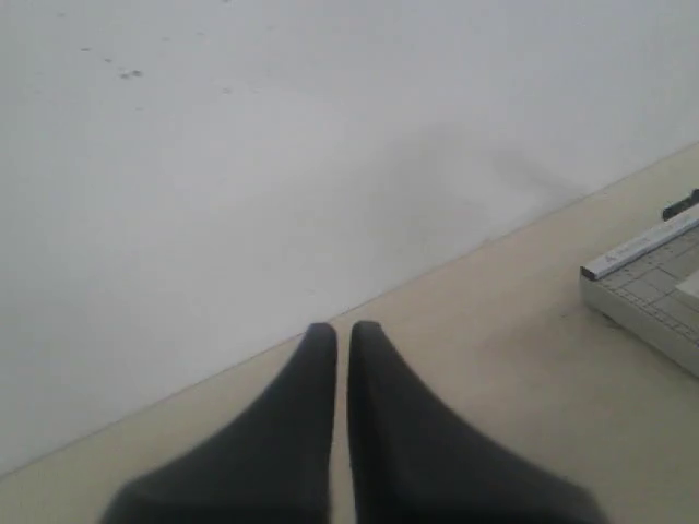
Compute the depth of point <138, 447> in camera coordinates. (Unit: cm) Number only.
56.0

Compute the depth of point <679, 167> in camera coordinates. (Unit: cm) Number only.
69.9

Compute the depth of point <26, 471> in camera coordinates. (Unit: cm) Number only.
57.4

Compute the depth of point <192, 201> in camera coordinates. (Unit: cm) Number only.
50.0

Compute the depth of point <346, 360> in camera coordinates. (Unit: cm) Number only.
11.6

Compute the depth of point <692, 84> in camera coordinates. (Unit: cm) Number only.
66.6

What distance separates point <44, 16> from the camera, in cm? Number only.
39.1

